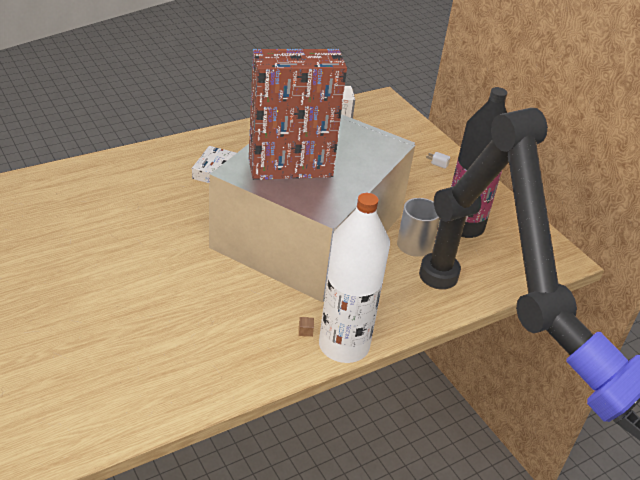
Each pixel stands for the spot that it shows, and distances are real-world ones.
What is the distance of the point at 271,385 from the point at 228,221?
328mm

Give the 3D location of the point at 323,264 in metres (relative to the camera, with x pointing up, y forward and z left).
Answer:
(-0.042, 1.405, -0.006)

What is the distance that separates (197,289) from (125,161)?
0.422 m

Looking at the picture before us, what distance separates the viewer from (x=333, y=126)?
138.8cm

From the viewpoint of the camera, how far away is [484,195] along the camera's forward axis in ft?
5.152

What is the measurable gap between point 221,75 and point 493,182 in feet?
8.171

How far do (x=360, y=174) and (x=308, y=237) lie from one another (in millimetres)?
171

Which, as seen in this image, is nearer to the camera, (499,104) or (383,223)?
(499,104)

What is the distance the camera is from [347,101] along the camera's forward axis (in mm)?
1815

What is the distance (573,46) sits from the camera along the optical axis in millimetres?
1730

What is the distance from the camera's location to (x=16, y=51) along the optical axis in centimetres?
381.7

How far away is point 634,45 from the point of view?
5.232ft

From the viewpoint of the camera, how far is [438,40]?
4314 mm

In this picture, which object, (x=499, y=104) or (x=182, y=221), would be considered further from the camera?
(x=182, y=221)

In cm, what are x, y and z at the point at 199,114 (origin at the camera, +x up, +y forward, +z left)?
(54.7, 354.7, 52.5)

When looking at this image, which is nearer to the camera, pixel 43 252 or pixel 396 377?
pixel 43 252

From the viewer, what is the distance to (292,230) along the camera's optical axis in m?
1.399
